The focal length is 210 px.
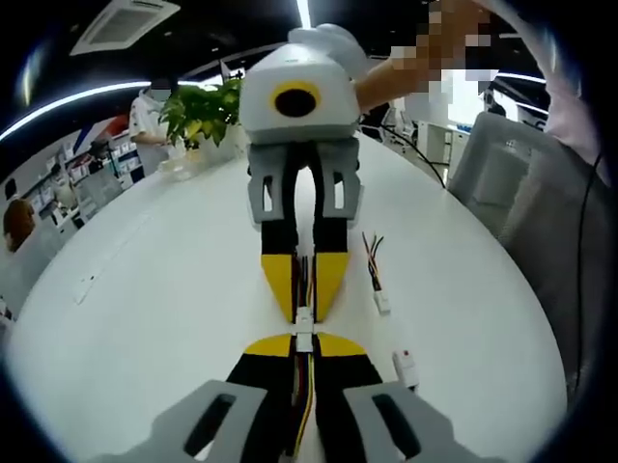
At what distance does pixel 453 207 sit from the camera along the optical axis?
24.3cm

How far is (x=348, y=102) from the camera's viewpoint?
0.098 meters

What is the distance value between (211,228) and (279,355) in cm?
22.6

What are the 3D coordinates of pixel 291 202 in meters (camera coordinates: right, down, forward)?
(-0.013, -0.026, 0.146)

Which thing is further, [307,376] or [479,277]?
[479,277]

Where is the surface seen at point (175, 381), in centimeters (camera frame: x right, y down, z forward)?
(-9.4, 10.1, 9.3)

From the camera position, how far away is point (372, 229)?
22.0cm

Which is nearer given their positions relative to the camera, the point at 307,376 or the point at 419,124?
the point at 307,376

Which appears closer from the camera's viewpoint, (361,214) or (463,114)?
(361,214)

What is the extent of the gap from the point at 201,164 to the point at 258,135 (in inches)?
22.69

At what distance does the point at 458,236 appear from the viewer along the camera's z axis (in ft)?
0.626

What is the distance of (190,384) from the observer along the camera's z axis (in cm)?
9.4

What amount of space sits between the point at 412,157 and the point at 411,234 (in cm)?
360.3

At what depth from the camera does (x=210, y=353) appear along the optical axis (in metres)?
0.116

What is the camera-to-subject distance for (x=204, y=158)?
562 mm

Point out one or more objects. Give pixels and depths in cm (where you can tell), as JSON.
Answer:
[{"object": "white table", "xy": [145, 309], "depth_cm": 14.6}, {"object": "white JST connectors", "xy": [304, 326], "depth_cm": 12.6}, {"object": "spare cable", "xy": [375, 280]}]

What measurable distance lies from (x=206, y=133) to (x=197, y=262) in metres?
0.475

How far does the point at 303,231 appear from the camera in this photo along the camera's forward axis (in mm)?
229
